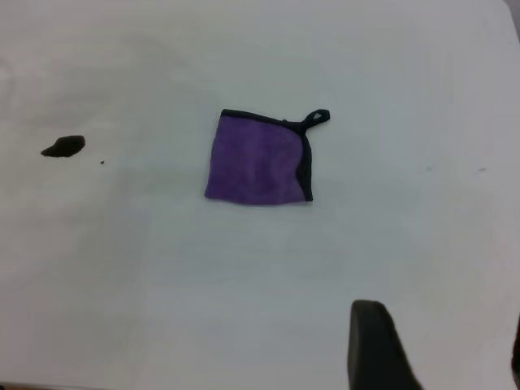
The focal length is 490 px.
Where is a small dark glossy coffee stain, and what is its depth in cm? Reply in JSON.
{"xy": [62, 147], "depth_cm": 58.0}
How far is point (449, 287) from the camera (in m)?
0.49
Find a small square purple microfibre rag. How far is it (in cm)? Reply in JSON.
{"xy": [258, 158], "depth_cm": 56.6}
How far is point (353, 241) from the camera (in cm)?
51.7
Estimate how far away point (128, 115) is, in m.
0.60
